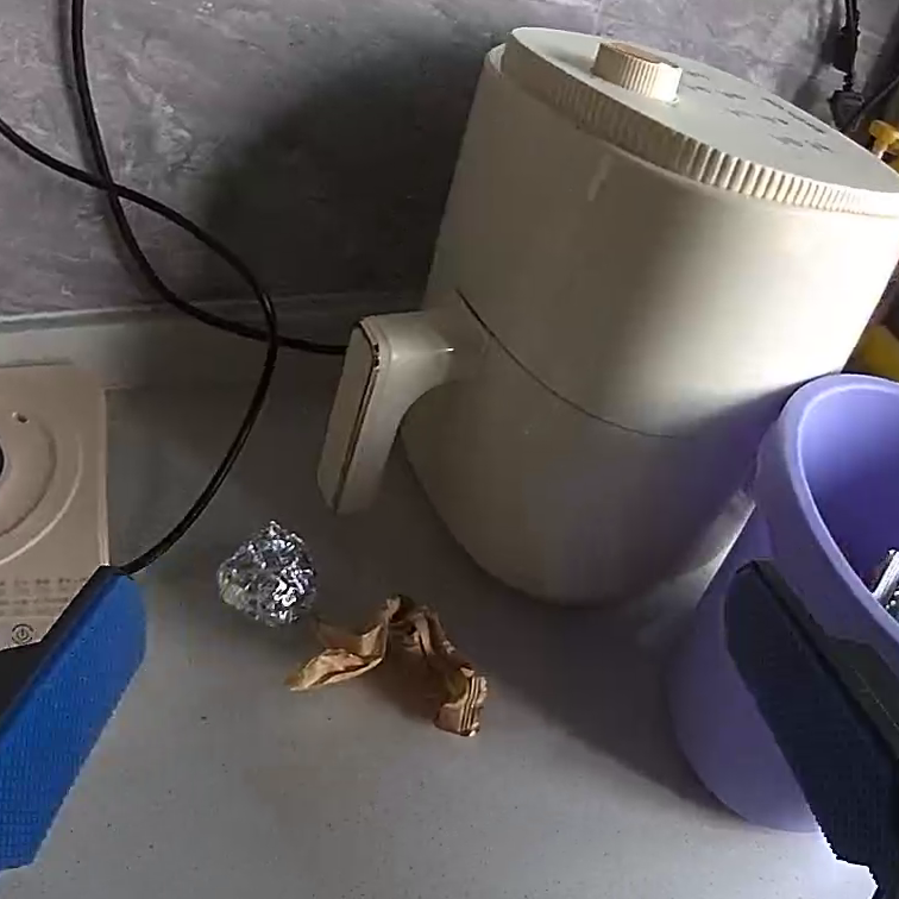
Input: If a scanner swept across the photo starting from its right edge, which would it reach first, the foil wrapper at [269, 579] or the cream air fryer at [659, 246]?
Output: the cream air fryer
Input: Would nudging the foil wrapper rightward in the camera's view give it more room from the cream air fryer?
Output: no
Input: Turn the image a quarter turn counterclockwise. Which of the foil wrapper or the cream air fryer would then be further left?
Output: the cream air fryer
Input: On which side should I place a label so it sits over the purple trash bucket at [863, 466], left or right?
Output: right
